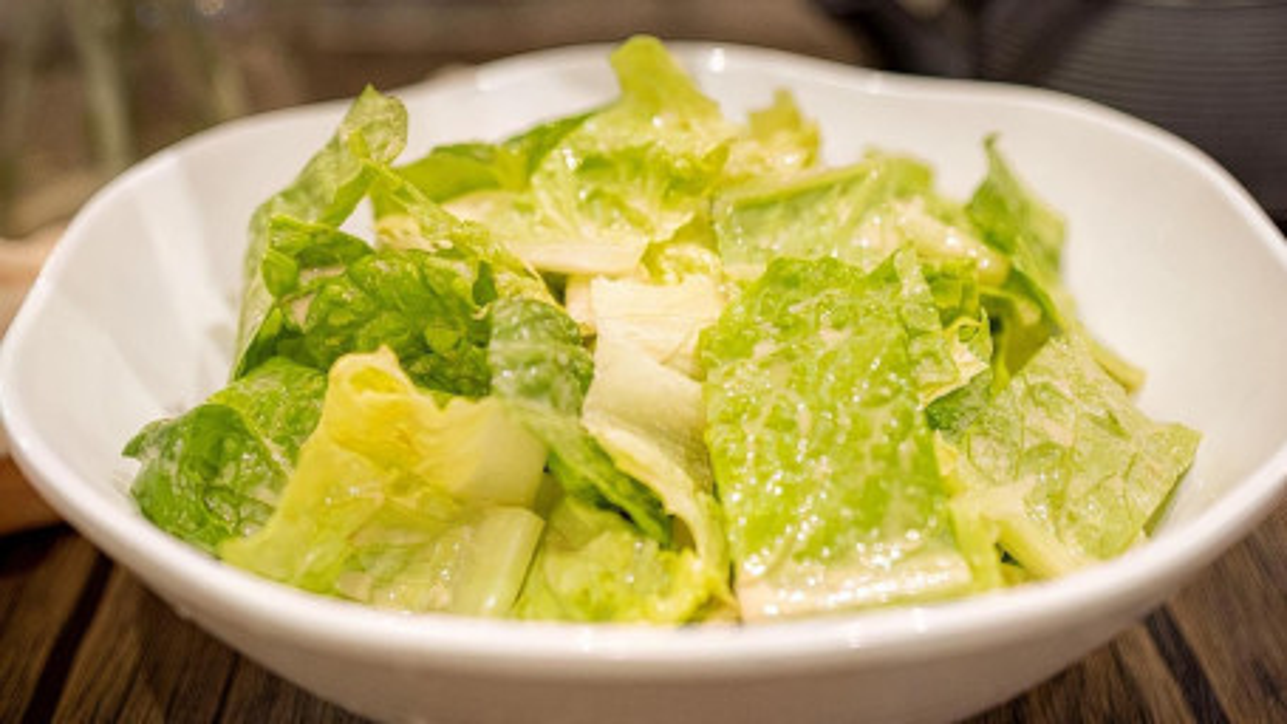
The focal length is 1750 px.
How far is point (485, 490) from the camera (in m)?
0.27
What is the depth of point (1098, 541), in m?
0.28
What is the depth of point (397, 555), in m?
0.27
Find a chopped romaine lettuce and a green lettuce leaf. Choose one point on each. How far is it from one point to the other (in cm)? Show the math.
Chopped romaine lettuce: at (660, 377), depth ≈ 27.6 cm
Green lettuce leaf: at (833, 442), depth ≈ 26.2 cm
Gap in the image plane ≈ 2.8 cm
Depth gap = 27.6 - 26.2 = 1.4 cm
Total distance = √(gap in the image plane² + depth gap²) = √(2.8² + 1.4²) = 3.1 cm
